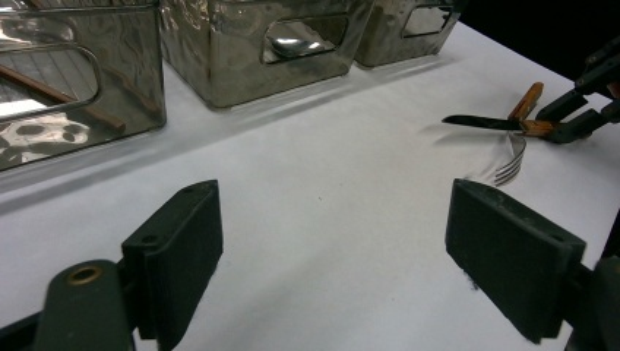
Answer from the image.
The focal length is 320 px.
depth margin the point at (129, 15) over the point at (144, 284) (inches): 3
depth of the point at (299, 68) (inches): 10
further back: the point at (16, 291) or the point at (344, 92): point at (344, 92)
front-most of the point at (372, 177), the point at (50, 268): point at (50, 268)
